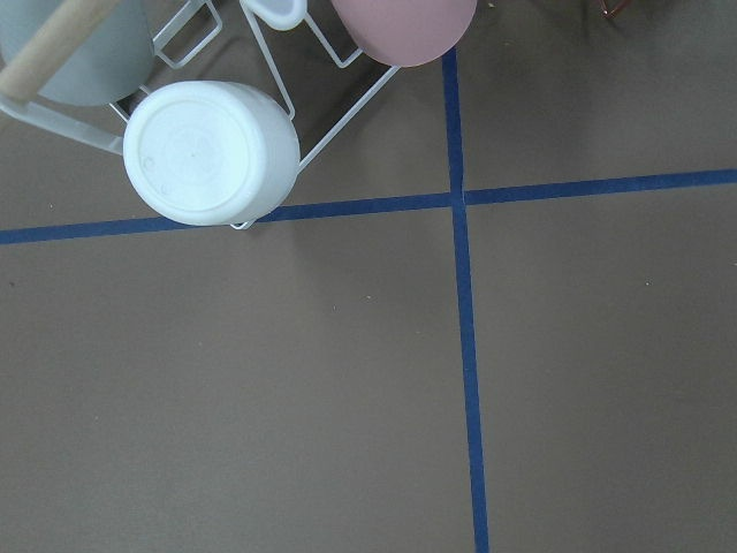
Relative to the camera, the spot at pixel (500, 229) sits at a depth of 37 cm.
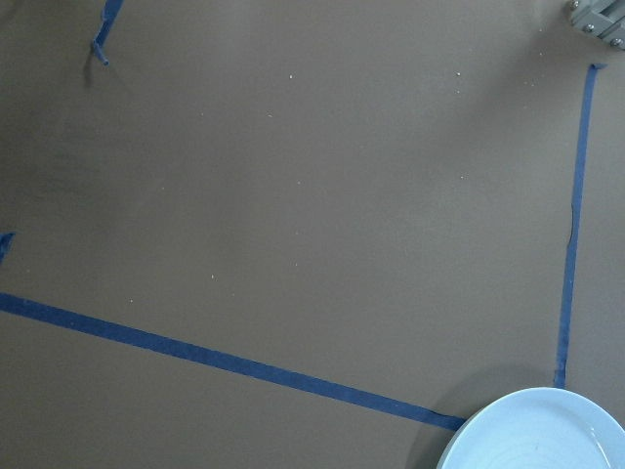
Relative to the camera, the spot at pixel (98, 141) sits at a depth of 30 cm.
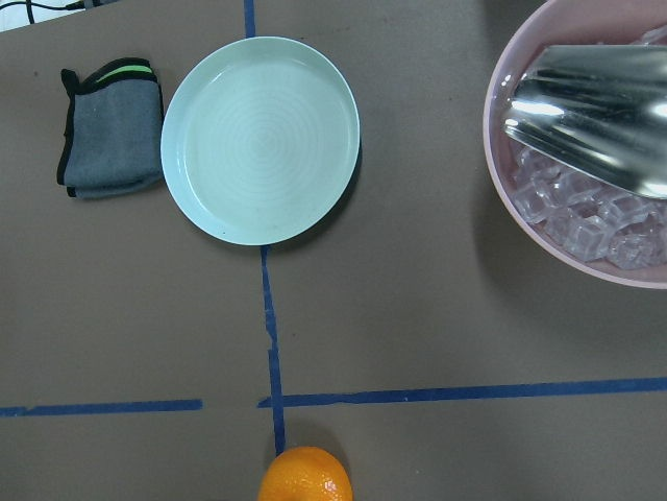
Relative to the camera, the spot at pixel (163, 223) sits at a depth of 46 cm.
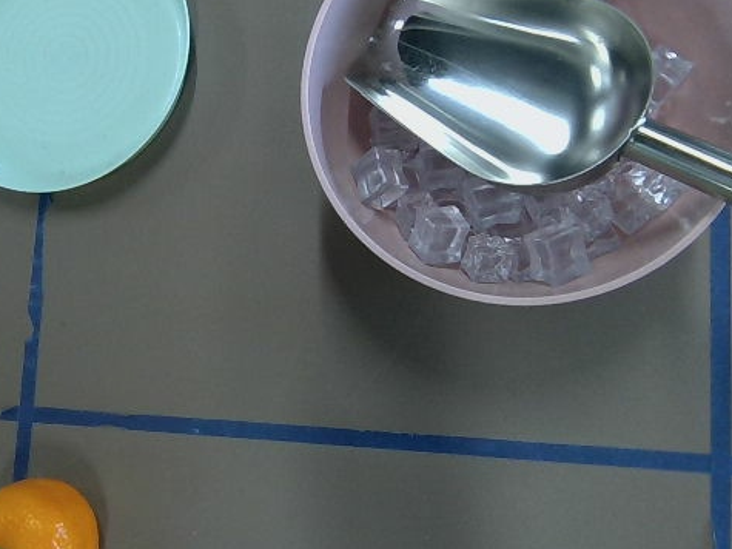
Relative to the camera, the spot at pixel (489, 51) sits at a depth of 35 cm.
